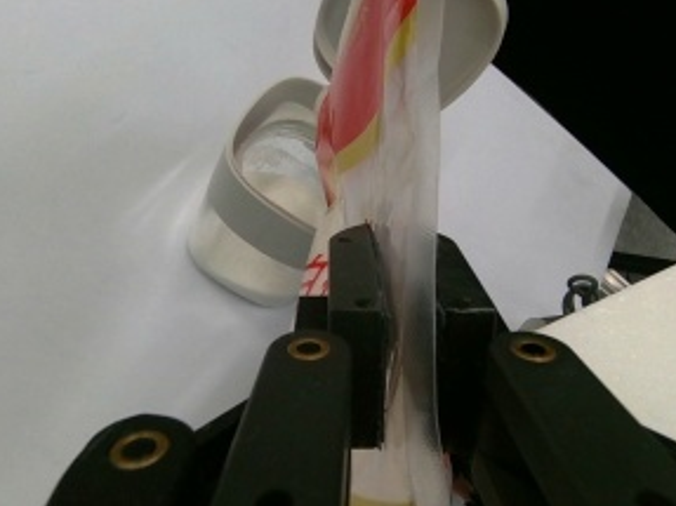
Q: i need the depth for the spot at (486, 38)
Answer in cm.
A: 20.7 cm.
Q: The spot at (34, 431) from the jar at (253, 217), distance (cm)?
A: 14.3 cm.
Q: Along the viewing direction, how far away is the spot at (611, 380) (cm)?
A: 11.0 cm.
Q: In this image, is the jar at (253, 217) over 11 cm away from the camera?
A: Yes.
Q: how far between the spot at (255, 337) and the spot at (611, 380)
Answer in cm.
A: 21.0 cm.
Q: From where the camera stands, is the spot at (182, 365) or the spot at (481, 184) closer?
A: The spot at (182, 365).
